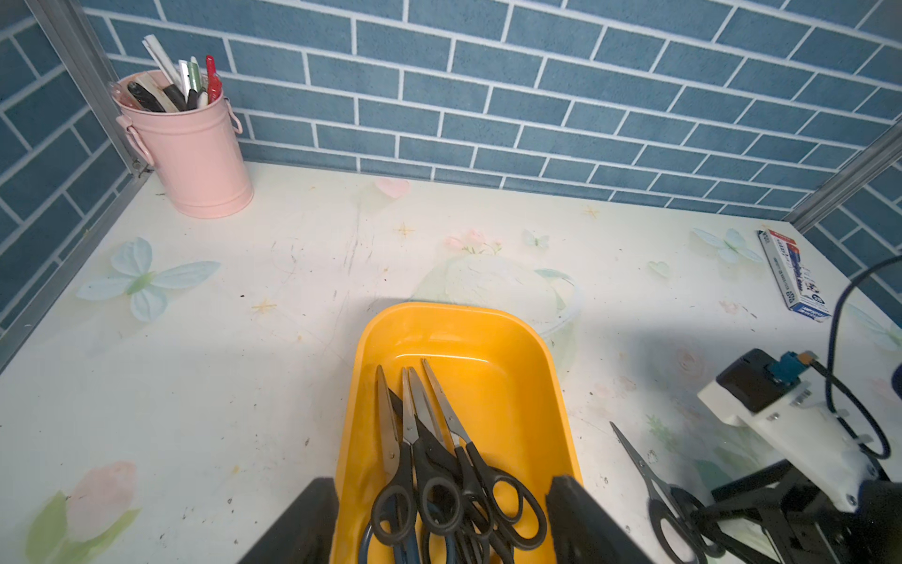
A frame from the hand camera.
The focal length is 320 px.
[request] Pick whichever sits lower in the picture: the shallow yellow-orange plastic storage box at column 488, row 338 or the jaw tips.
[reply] The jaw tips
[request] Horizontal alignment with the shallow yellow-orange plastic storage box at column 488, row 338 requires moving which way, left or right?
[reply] right
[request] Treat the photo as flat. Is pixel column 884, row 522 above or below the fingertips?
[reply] Below
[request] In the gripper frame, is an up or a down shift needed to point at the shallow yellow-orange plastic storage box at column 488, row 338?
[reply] Down
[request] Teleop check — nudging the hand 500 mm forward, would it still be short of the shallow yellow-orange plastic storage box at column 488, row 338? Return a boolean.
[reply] False
